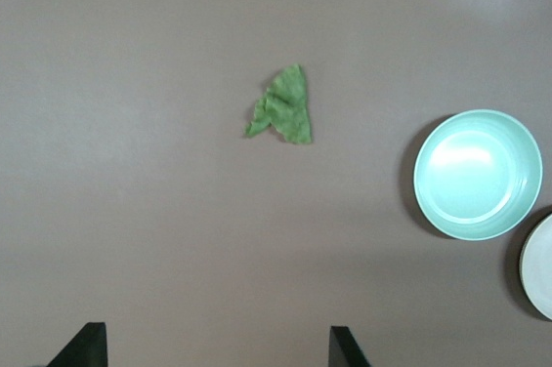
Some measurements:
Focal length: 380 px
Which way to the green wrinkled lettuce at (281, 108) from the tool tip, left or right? Right.
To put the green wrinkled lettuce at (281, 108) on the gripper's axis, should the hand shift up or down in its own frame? Up.
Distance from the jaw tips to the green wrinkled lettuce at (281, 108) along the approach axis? 41.1 cm.
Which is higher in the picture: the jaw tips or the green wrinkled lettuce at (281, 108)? The green wrinkled lettuce at (281, 108).
